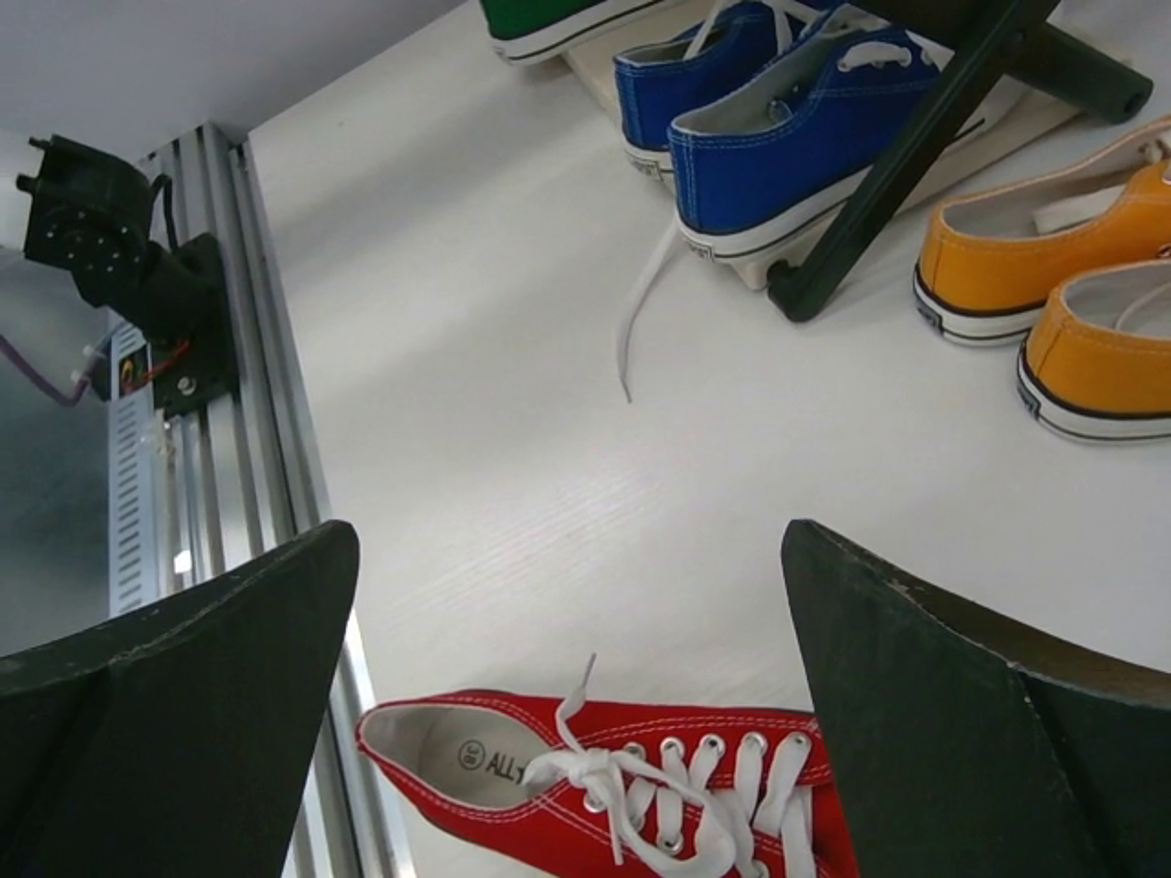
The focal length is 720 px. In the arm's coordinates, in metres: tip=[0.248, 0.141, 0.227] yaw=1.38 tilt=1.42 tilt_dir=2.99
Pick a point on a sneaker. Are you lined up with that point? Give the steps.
Sneaker: pixel (1095, 357)
Spot straight below the gripper: (693, 704)
Offset right in the picture ≈ 0.181 m
Offset up in the picture ≈ 0.123 m
Picture right, in the arm's axes = (cos(yaw), sin(yaw)) = (cos(1.38), sin(1.38)) = (0.190, 0.982)
Picture up, in the arm's axes = (-sin(yaw), cos(yaw)) = (-0.982, 0.190)
Move = offset right · picture right + offset up · picture up = 0.181 · (0.190, 0.982) + 0.123 · (-0.982, 0.190) = (-0.086, 0.201) m
Target = tip + move = (0.248, 0.141) + (-0.086, 0.201) = (0.162, 0.342) m
Length of the move = √((-0.086)² + 0.201²) = 0.219 m
Lined up (within 0.02 m)? 0.219 ≥ 0.02, so no
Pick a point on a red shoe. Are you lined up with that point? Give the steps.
Red shoe: pixel (494, 767)
Spot straight below the gripper: (693, 704)
Offset right in the picture ≈ -0.098 m
Offset up in the picture ≈ -0.017 m
Picture right, in the arm's axes = (cos(yaw), sin(yaw)) = (cos(1.38), sin(1.38)) = (0.190, 0.982)
Picture up, in the arm's axes = (-sin(yaw), cos(yaw)) = (-0.982, 0.190)
Move = offset right · picture right + offset up · picture up = -0.098 · (0.190, 0.982) + (-0.017) · (-0.982, 0.190) = (-0.002, -0.099) m
Target = tip + move = (0.248, 0.141) + (-0.002, -0.099) = (0.246, 0.042) m
Length of the move = √((-0.002)² + (-0.099)²) = 0.099 m
Lined up (within 0.02 m)? 0.099 ≥ 0.02, so no
